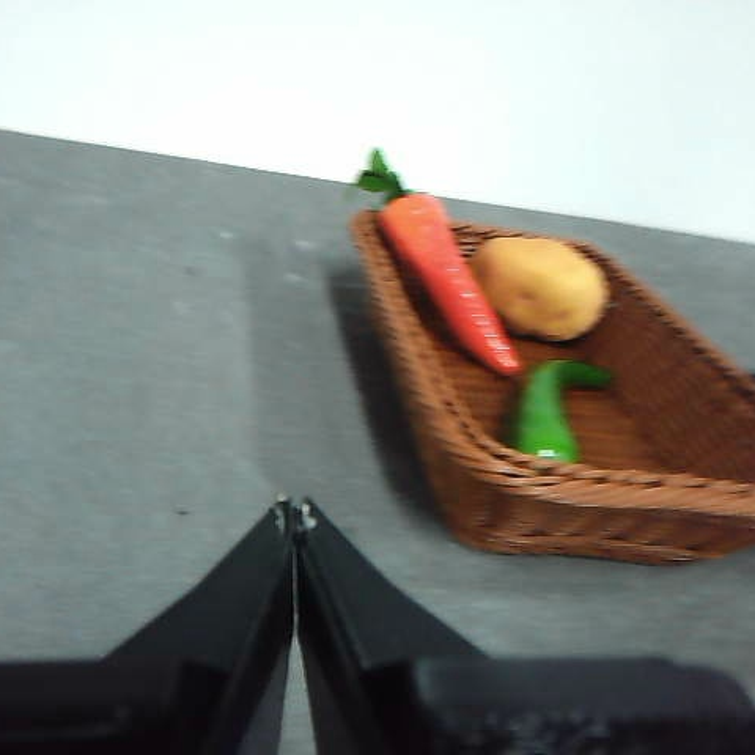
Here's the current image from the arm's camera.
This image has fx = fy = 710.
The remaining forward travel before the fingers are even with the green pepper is 18.4 cm.
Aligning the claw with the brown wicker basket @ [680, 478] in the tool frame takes 14.6 cm right and 5.9 cm down.
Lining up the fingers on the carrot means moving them 7.6 cm right and 0.7 cm up.
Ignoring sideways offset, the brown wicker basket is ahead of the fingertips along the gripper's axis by 12.6 cm.
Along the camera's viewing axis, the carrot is 45.3 cm out.
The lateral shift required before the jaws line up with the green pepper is 11.3 cm right.
